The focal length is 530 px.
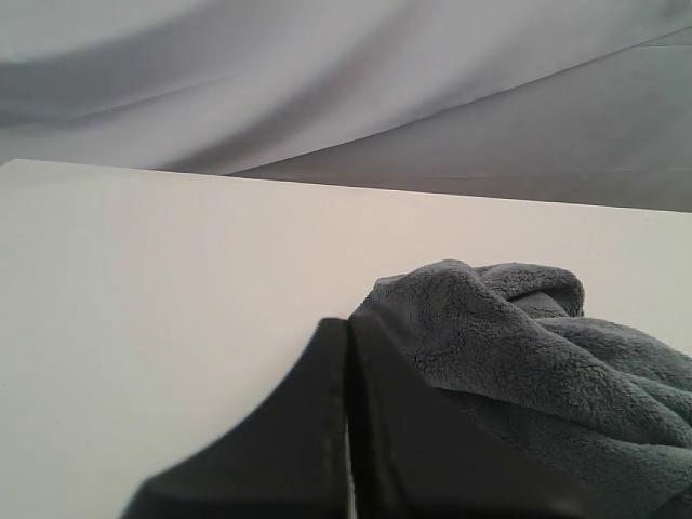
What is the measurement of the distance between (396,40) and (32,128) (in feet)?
2.431

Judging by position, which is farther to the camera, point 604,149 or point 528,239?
point 604,149

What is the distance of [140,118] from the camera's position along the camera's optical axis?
1050mm

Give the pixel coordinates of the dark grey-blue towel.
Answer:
[541,357]

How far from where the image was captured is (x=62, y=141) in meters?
1.086

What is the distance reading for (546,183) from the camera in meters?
1.059

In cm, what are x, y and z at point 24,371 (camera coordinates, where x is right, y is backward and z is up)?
(-22.8, -38.3, -9.7)

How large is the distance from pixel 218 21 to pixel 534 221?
66.0cm

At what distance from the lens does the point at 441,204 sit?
65.2cm

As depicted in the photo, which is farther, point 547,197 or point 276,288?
point 547,197

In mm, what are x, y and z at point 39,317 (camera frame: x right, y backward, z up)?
(-247, -436, -66)

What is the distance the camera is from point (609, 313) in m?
0.471

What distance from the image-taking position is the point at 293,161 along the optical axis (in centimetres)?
106.5

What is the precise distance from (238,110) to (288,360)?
0.719 meters

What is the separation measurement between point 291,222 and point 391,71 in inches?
19.27

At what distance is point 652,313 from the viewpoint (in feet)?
1.553

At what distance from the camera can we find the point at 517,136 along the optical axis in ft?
3.330

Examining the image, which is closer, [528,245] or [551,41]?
[528,245]
